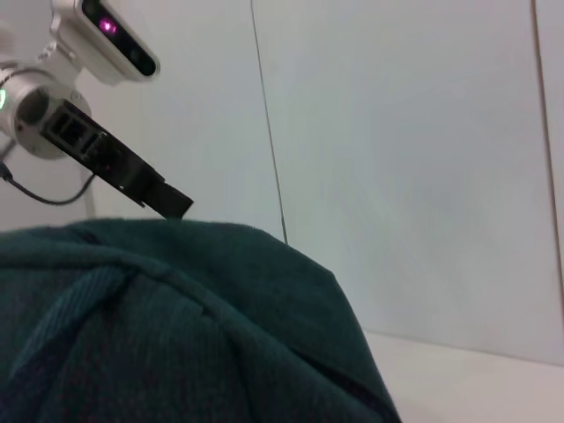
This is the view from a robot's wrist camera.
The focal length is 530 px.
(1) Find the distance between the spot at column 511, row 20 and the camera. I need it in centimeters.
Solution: 46.5
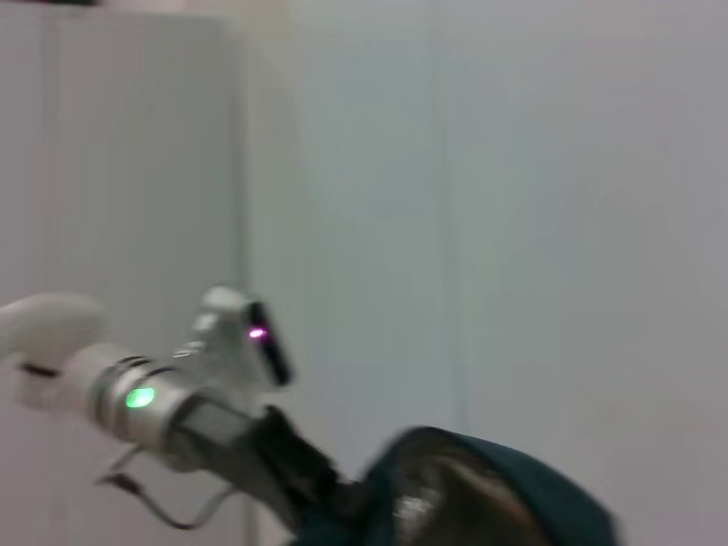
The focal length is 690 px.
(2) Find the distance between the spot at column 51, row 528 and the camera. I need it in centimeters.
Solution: 131.4
